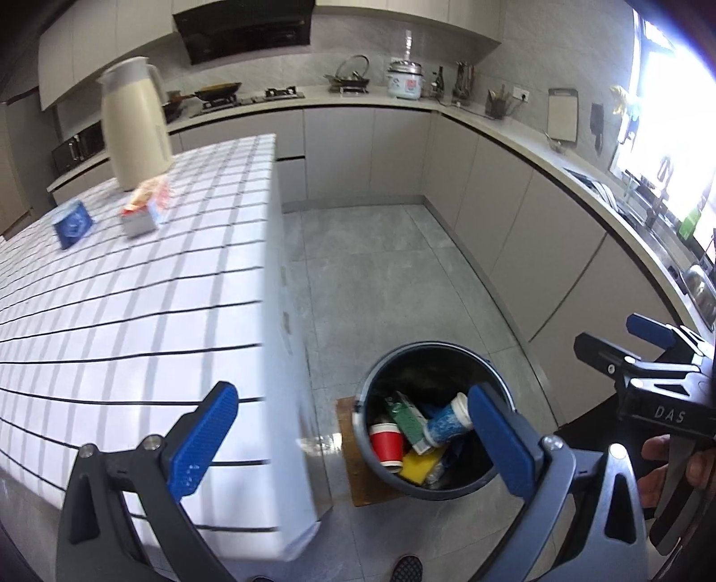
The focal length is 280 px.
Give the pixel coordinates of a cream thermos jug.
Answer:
[132,121]

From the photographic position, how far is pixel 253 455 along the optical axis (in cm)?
12.6

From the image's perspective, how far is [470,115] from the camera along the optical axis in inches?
47.71

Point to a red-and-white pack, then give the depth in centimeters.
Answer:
(146, 208), 24.0 centimeters

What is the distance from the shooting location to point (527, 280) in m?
1.045

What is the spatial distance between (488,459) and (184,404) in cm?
39.7

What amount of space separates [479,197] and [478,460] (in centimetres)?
131.0

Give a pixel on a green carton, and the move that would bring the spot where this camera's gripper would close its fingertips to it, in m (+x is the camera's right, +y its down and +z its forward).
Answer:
(405, 419), offset (0.099, 0.166, 0.318)

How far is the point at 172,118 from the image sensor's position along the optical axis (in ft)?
4.043

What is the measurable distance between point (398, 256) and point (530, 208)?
2.664 ft

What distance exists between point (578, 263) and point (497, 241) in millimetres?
513

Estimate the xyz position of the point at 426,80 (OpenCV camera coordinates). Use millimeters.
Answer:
(576, -1696, 1487)

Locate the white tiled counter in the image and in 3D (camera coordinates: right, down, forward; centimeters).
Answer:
(134,287), at (-20.5, -1.8, 20.2)

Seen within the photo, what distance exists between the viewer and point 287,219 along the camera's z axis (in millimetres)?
1773

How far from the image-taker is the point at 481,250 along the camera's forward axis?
1.360 meters

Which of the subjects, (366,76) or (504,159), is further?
(366,76)

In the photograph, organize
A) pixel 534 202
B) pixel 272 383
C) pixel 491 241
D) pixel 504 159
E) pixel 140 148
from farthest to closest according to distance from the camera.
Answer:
pixel 491 241 → pixel 504 159 → pixel 534 202 → pixel 140 148 → pixel 272 383

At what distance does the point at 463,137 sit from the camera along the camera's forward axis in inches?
47.88

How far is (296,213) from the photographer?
5.970ft

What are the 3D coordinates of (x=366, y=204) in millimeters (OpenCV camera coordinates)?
(118, -731, 1881)

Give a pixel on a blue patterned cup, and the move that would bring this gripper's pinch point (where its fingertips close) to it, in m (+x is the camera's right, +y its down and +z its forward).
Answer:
[445,421], offset (0.152, 0.148, 0.255)

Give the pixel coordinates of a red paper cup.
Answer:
(387,447)

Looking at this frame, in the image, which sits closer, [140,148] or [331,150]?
[140,148]
